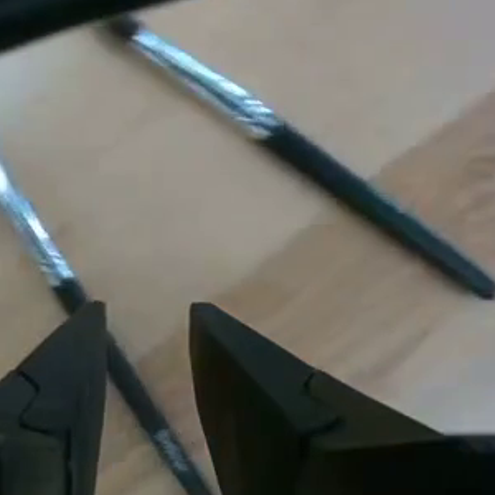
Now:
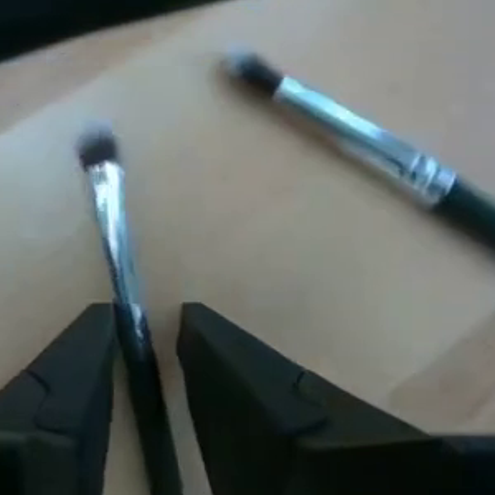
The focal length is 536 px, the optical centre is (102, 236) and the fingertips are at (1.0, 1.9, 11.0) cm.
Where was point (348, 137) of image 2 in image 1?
[188, 76]
